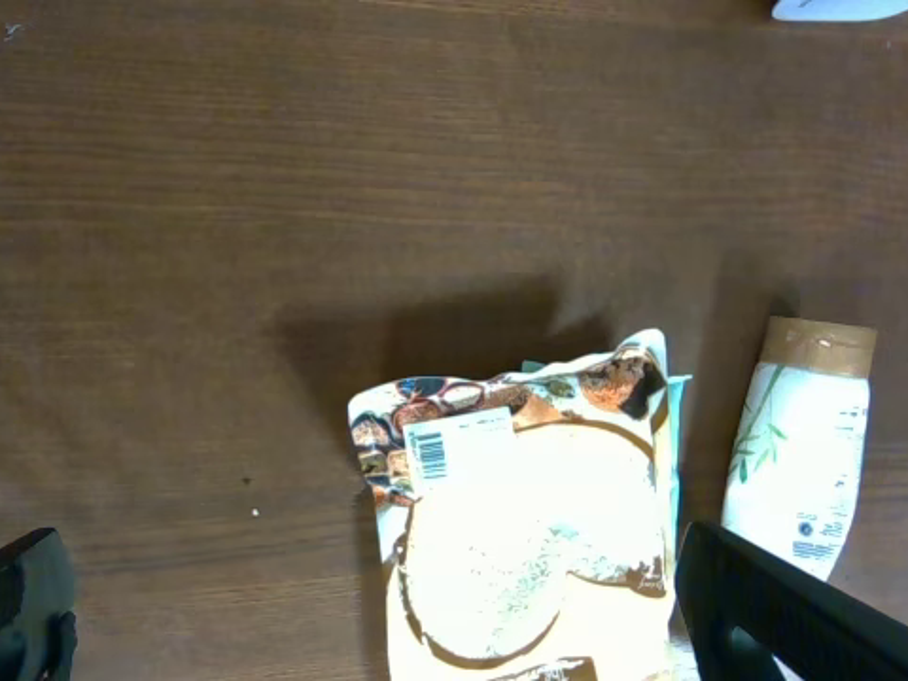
the small barcode located at (428, 443) distance (gripper tips) (meters): 0.184
